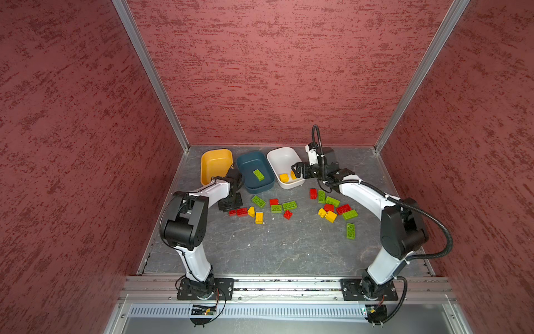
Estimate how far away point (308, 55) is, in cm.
85.7
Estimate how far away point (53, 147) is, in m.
0.513
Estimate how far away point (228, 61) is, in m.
0.871
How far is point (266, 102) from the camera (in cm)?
103.2
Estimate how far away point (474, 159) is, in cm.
67.7
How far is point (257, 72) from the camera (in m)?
0.907
